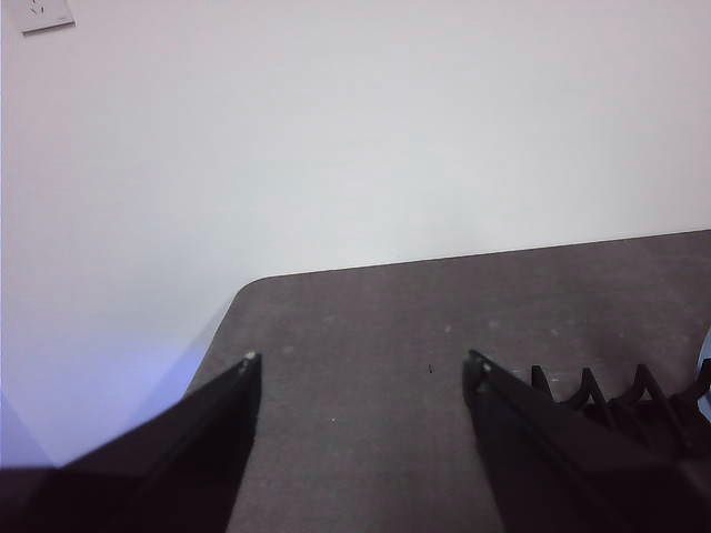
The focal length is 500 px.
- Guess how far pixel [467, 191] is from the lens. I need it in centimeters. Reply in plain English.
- The depth is 84.2 centimetres.
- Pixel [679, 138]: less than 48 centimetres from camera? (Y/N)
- N
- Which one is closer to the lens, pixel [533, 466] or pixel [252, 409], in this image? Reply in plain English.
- Looks like pixel [533, 466].
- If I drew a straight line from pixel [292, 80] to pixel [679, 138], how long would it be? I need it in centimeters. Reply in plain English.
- That's roughly 59.5 centimetres.
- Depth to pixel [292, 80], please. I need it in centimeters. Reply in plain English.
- Pixel [292, 80] sits about 75.6 centimetres away.
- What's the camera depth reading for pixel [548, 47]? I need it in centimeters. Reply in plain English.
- Maybe 71.4 centimetres.
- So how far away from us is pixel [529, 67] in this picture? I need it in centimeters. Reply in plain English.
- Roughly 73.0 centimetres from the viewpoint.
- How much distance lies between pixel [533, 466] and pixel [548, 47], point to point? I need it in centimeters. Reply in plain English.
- My estimate is 74.8 centimetres.
